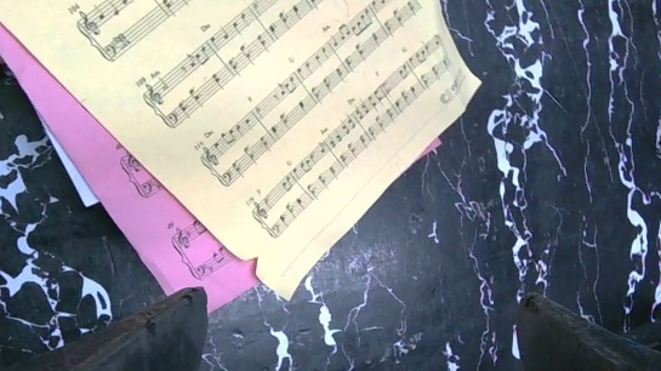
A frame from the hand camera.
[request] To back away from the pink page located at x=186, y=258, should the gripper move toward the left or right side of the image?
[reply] right
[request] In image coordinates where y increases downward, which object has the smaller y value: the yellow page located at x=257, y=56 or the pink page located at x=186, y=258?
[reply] the yellow page
